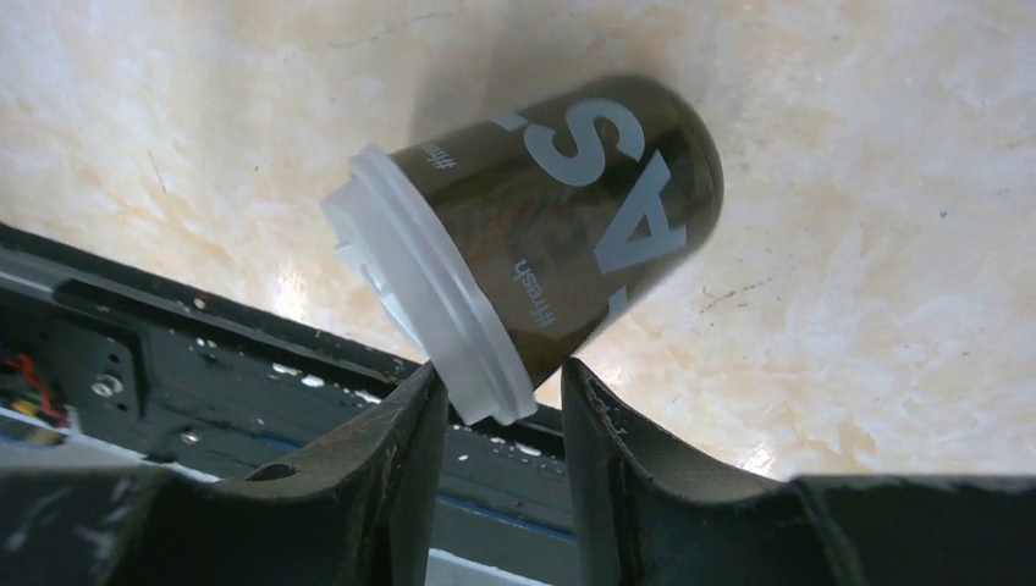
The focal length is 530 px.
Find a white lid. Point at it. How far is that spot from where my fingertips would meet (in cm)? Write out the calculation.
Where the fingertips would meet: at (504, 369), depth: about 14.9 cm
White lid: at (401, 249), depth: about 11.7 cm
Forward = object depth - fingertip depth = 11.7 - 14.9 = -3.2 cm
Right of the fingertips: about -2.2 cm
Down from the fingertips: about -3.1 cm
Straight-line distance = sqrt(forward^2 + right^2 + down^2) = sqrt((-3.2)^2 + (-2.2)^2 + (-3.1)^2) = 5.0 cm
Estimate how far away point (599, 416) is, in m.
0.098
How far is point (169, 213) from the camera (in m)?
0.245
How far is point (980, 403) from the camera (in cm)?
24.0
